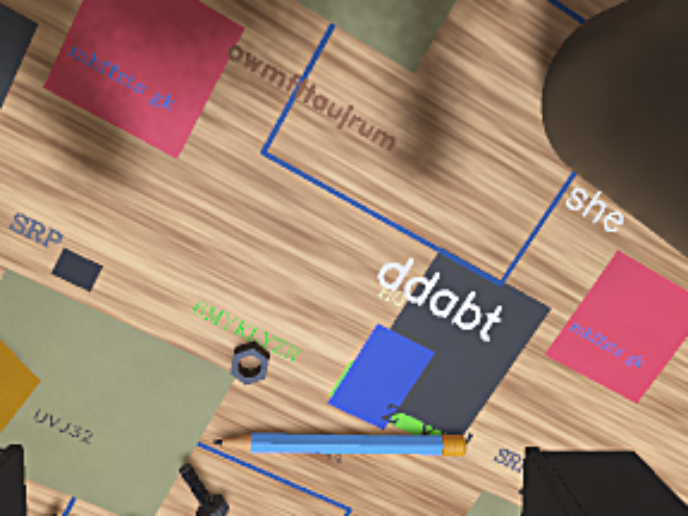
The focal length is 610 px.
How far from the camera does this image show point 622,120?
139 millimetres

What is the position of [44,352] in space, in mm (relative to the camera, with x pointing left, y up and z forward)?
(107, -33, 218)

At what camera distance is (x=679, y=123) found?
4.47 inches

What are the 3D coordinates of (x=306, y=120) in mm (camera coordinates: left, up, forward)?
(12, 46, 201)

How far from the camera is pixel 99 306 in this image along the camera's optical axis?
215 mm

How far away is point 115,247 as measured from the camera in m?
0.21

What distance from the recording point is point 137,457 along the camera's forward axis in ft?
0.77

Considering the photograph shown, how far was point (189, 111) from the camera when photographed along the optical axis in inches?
7.74

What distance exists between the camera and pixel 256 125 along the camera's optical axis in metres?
0.20

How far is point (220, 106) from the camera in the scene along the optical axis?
19.7 cm

